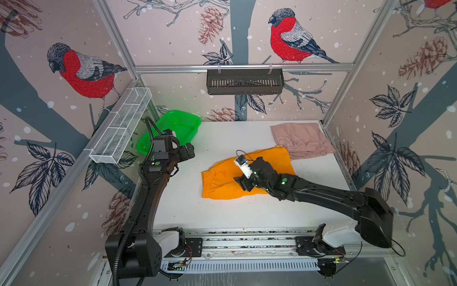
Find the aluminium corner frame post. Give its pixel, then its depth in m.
(388, 6), 0.729 m
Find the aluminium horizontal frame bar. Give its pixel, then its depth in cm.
(343, 67), 93.9 cm
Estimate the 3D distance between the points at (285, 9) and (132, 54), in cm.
77.8
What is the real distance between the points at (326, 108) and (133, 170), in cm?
127.4
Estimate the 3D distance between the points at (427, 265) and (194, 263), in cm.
85.7
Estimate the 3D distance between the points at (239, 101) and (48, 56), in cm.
86.3
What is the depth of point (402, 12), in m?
0.69
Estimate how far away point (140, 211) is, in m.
0.43
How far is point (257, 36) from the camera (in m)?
0.86
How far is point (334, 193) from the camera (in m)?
0.49
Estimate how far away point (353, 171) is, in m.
0.98
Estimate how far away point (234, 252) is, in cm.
73.2
